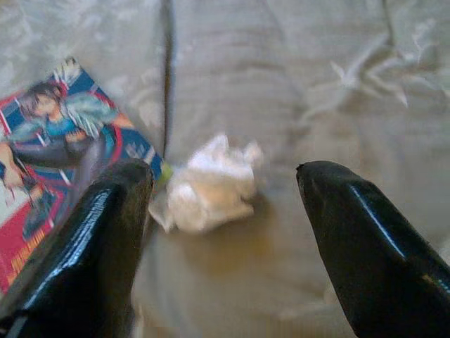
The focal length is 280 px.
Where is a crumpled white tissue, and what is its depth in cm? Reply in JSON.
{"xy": [211, 184], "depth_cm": 19.8}
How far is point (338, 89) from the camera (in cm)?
29.1
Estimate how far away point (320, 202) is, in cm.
8.5
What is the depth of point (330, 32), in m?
0.346
